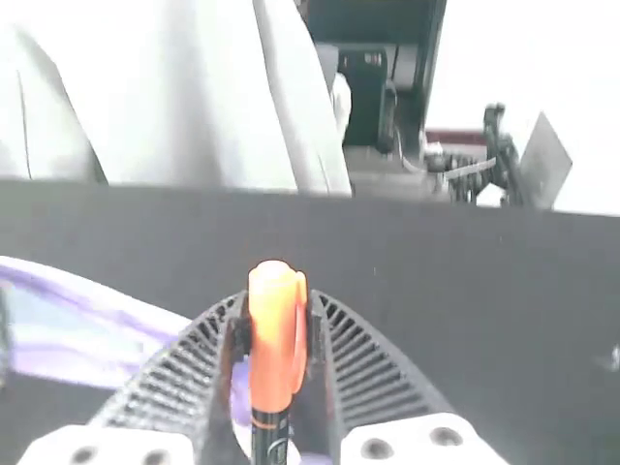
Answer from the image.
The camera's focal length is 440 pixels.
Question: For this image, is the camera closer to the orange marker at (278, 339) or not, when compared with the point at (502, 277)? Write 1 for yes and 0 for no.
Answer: 1

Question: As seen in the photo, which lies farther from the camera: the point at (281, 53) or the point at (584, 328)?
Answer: the point at (281, 53)

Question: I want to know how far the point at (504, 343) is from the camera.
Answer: 33.0 centimetres

